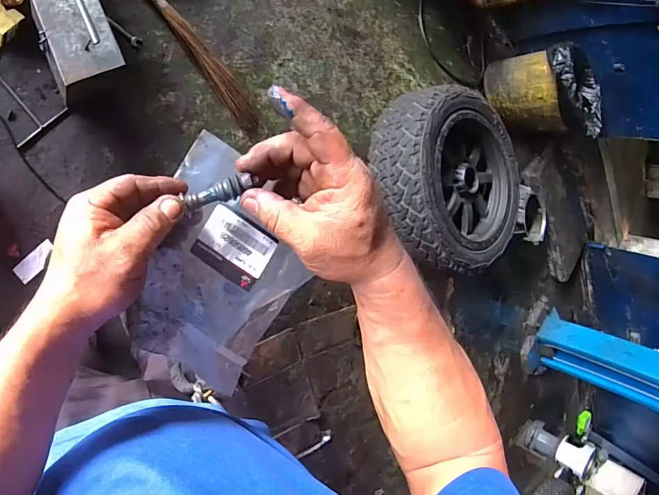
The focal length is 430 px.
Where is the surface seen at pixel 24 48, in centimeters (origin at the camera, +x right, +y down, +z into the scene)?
(-81.1, -64.2, 92.9)

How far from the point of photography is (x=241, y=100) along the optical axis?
4.413 feet

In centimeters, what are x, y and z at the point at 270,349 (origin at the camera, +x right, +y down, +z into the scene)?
(-20.1, 34.7, 143.5)

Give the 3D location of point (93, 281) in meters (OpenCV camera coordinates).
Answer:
(-0.144, 0.018, 0.236)

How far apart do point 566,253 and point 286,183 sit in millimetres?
2746

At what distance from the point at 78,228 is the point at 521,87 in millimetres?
2224

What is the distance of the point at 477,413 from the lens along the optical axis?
13.42 inches

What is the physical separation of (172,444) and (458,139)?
5.362 feet

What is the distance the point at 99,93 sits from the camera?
1070 mm

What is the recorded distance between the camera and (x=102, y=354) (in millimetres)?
1060

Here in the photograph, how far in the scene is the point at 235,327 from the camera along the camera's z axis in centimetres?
36.3

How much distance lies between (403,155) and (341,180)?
4.132 feet

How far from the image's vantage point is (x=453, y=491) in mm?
298

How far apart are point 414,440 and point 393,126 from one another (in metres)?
1.377

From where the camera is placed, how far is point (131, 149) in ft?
3.816

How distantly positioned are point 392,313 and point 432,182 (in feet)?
4.119

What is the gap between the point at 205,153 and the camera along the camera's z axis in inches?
12.60

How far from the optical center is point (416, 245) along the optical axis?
1590 millimetres
